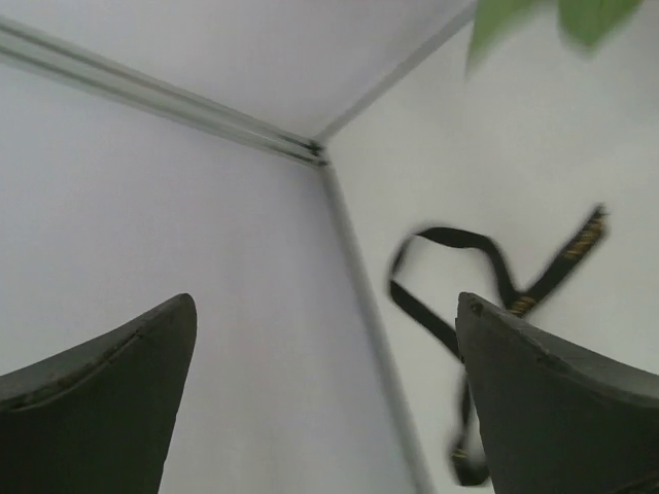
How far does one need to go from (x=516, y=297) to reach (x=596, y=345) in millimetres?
85

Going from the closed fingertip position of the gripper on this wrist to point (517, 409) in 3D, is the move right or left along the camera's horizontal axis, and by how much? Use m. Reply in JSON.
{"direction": "right", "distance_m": 0.045}

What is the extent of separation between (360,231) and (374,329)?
0.14 m

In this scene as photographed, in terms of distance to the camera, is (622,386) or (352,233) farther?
(352,233)

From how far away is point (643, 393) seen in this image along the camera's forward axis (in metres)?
0.07

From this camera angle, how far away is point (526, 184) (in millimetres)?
481

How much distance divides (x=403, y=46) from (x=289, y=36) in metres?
0.16

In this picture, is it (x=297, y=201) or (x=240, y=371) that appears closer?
(x=240, y=371)

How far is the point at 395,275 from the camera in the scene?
1.914 feet

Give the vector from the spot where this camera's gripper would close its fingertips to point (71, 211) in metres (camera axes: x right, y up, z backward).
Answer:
(-0.248, 0.053, -0.277)

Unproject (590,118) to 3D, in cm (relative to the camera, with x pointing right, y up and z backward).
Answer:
(26.4, 13.0, -44.5)

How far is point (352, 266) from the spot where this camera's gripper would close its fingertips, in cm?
51.5

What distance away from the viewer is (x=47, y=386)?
0.244 ft

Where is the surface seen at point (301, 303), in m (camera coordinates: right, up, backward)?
(-0.038, -0.075, -0.595)

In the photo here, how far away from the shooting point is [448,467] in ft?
1.65

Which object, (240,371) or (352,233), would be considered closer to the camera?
(240,371)

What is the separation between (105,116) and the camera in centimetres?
50.4

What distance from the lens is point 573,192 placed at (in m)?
0.45

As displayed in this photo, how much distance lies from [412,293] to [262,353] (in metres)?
0.20

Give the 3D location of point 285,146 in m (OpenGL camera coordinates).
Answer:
(-0.070, 0.160, -0.705)

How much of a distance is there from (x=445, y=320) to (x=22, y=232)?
444 mm

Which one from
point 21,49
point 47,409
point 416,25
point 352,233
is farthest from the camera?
point 352,233

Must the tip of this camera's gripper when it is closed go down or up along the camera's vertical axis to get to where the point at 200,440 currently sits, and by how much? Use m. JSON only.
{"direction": "down", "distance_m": 0.165}

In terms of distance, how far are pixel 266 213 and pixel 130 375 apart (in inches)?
20.97

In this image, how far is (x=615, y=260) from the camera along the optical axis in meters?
0.42

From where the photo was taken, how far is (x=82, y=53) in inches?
18.98

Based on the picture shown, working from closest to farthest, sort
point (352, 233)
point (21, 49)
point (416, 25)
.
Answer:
point (21, 49)
point (416, 25)
point (352, 233)
